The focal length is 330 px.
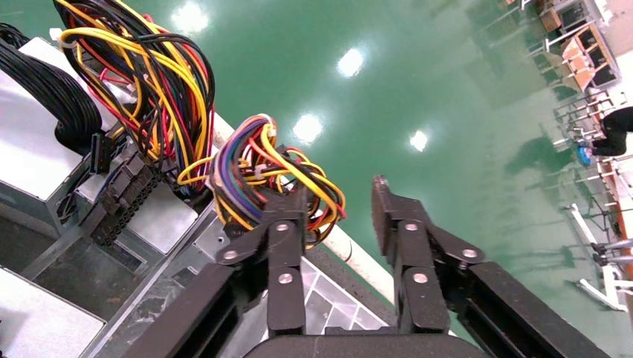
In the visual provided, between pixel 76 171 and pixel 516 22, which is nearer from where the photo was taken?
pixel 76 171

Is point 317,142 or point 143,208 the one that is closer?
point 143,208

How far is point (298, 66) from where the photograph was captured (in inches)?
71.73

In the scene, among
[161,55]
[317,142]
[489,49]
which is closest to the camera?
[161,55]

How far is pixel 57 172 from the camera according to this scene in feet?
0.581

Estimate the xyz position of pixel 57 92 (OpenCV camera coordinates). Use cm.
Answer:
(-13.6, -4.7, 16.7)

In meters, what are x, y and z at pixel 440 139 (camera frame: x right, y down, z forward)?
(0.945, -0.337, 2.516)

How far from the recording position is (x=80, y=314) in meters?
0.167

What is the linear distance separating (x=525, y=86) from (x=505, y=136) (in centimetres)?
116.7

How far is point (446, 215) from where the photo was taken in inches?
89.98

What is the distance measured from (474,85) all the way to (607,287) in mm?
2396

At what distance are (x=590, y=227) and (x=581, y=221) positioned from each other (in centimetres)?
25.2

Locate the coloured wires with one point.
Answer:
[250, 171]

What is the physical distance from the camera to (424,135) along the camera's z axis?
240.1cm

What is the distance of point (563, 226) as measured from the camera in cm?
334.7

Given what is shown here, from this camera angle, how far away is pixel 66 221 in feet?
0.774

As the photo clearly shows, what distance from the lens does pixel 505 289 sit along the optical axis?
8.7cm

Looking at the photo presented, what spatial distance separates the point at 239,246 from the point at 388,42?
8.745 ft
